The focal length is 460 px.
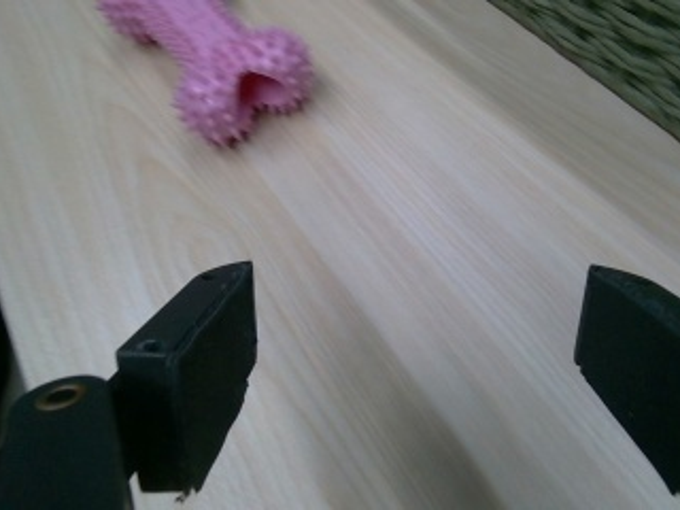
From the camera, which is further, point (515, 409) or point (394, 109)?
point (394, 109)

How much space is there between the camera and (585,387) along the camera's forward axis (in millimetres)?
133

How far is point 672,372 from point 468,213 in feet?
0.338

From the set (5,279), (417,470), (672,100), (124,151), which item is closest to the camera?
(417,470)

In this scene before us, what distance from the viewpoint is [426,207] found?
0.170 metres

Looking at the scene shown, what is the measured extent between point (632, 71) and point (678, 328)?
0.467 ft

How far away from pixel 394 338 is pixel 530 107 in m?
0.111

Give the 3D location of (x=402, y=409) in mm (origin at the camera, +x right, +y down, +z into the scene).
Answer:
(19, 47, 139)

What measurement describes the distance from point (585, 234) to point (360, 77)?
116 millimetres

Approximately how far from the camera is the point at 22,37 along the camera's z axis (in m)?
0.255

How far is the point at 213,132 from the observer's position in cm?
18.6

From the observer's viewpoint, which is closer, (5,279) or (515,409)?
(515,409)

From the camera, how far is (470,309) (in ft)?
0.491

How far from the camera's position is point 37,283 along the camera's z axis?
0.181 meters

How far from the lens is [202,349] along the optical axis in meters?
0.073

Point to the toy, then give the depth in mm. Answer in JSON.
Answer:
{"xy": [224, 58], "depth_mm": 182}

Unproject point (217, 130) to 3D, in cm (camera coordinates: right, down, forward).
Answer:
(-4.8, -4.9, 18.6)

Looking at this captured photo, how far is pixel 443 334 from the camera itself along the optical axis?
0.147m
